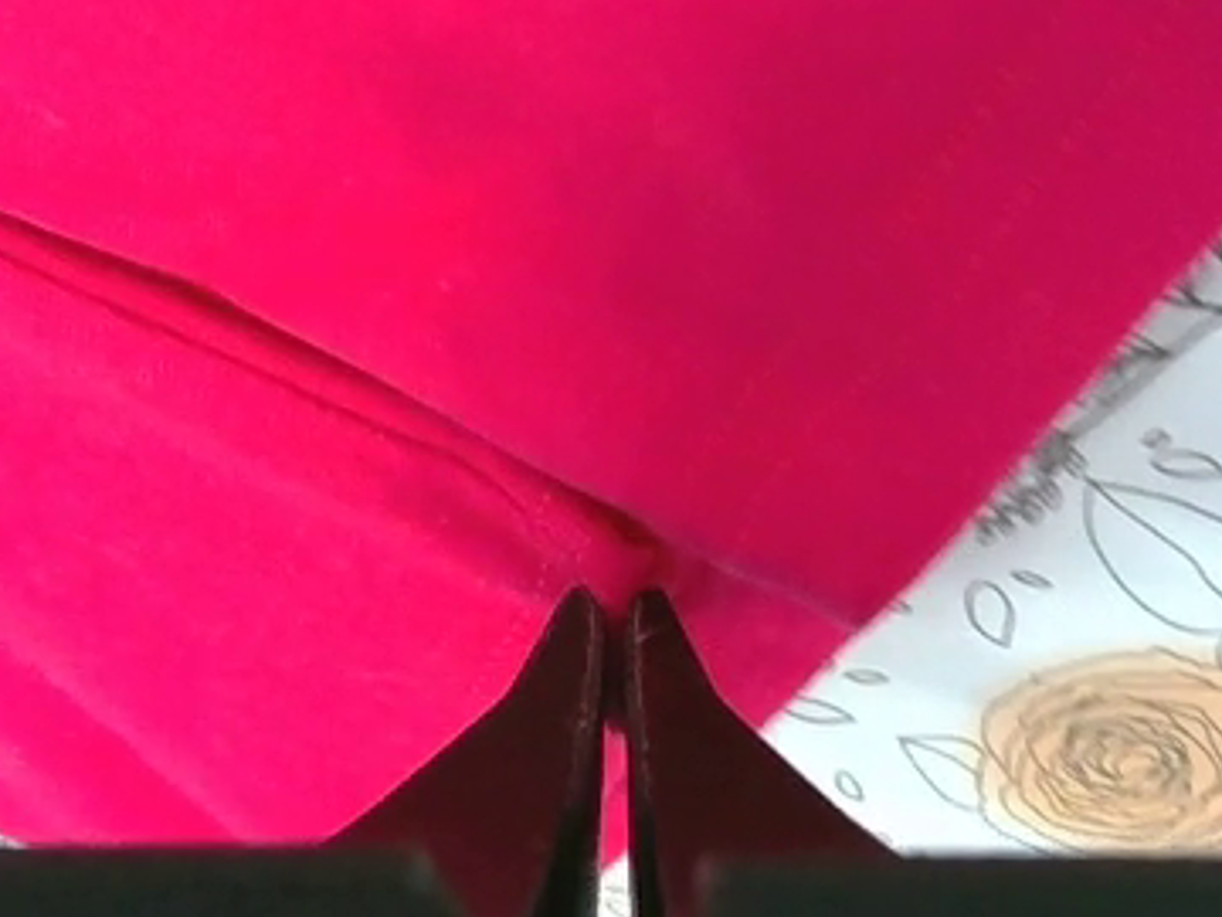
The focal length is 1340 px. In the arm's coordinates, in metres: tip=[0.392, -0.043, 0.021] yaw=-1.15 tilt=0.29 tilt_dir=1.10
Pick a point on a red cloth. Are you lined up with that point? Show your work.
Red cloth: at (480, 113)
Where the gripper would land: (620, 601)
Gap right in the picture ≈ -0.013 m
Gap up in the picture ≈ 0.057 m
Picture right, in the arm's axes = (cos(yaw), sin(yaw)) = (cos(-1.15), sin(-1.15)) = (0.408, -0.913)
Picture up, in the arm's axes = (-sin(yaw), cos(yaw)) = (0.913, 0.408)
Move = gap right · picture right + gap up · picture up = -0.013 · (0.408, -0.913) + 0.057 · (0.913, 0.408) = (0.047, 0.035) m
Target = tip + move = (0.392, -0.043) + (0.047, 0.035) = (0.439, -0.008) m
Length of the move = √(0.047² + 0.035²) = 0.059 m
Lined up (within 0.02 m)? 0.059 ≥ 0.02, so no
